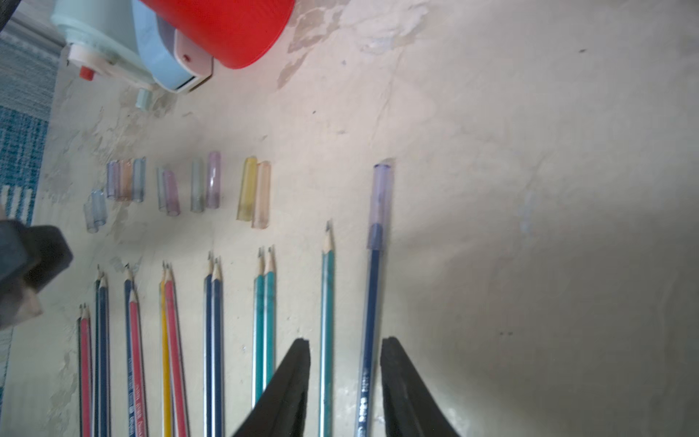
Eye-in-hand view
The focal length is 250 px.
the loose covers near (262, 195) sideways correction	left 7 centimetres
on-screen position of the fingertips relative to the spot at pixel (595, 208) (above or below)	below
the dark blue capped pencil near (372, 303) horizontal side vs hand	right
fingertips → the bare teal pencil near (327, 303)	6 centimetres
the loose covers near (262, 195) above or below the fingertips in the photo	above
